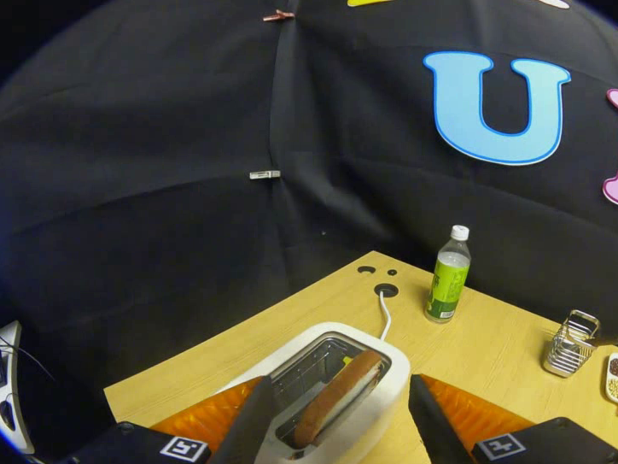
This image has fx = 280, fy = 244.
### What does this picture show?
It shows a gripper's view of a wooden table with a white toaster holding bread, a bottle and a small wire rack or basket, in front of a dark cloth.

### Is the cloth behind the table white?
No, the cloth behind the table is black.

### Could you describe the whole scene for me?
A light wooden table stands in front of a black cloth backdrop decorated with colourful cut-out shapes, including a big blue letter U. On the table are a white toaster with a slice of bread in it, a bottle with a green label and a small metal wire rack or basket. The gripper's dark and orange fingers reach in from the bottom of the view.

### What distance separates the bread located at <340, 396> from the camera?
~15.2 centimetres

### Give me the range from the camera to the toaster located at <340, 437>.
~14.6 centimetres

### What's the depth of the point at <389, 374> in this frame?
~20.2 centimetres

